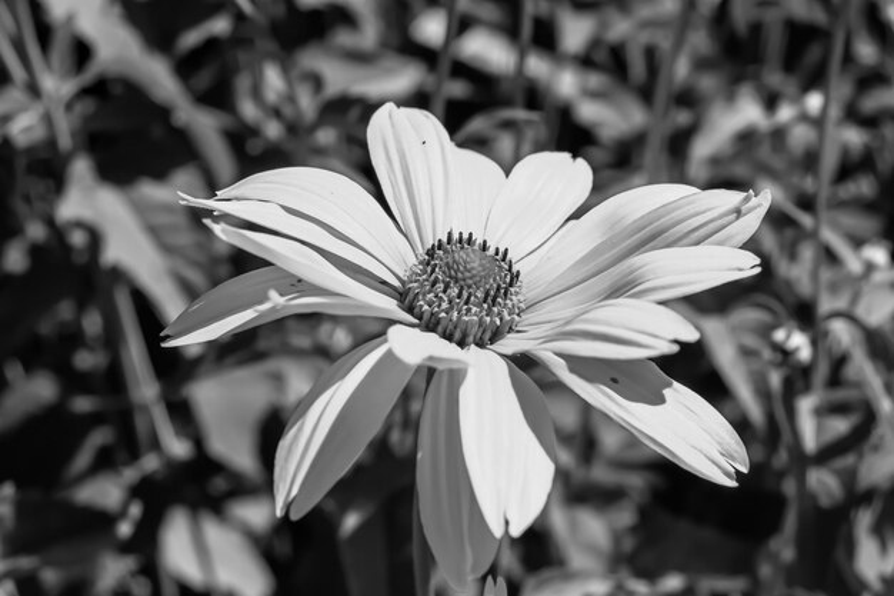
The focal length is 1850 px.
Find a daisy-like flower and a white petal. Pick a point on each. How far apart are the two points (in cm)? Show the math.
Daisy-like flower: pixel (479, 315), depth ≈ 26.8 cm
White petal: pixel (262, 305), depth ≈ 24.9 cm
Difference across the image ≈ 3.0 cm
Depth difference = 26.8 − 24.9 = 1.9 cm
Distance = √(difference across the image² + depth difference²) = √(3.0² + 1.9²) = 3.6 cm
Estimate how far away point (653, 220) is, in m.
0.263
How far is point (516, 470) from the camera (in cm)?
23.4
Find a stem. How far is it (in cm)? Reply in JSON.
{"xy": [142, 373], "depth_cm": 37.7}
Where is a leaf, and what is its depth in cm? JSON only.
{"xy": [120, 236], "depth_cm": 33.4}
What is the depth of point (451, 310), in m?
0.267
